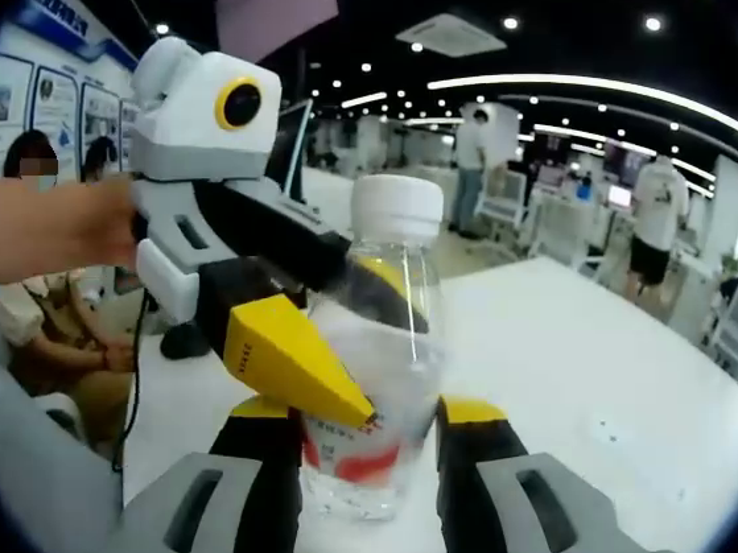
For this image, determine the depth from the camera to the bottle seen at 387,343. about 0.3 ft
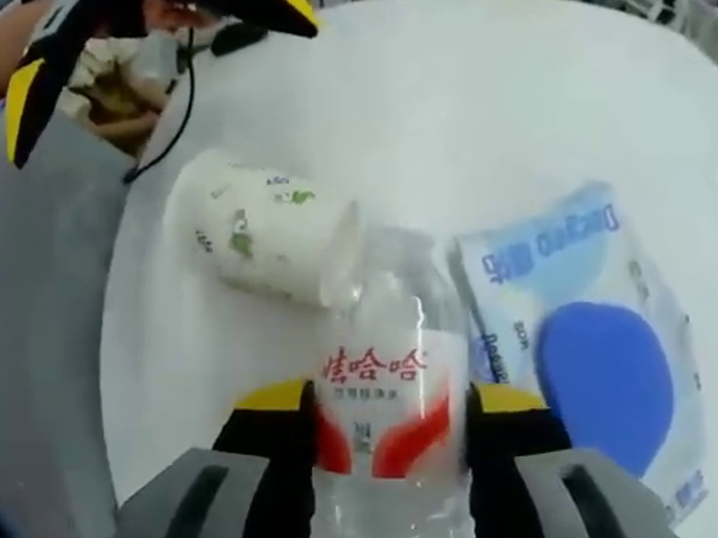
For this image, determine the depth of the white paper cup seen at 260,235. about 0.4 ft
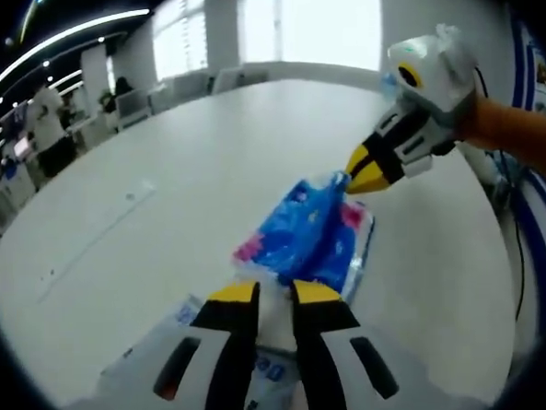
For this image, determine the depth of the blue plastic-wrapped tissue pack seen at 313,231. about 0.5 ft
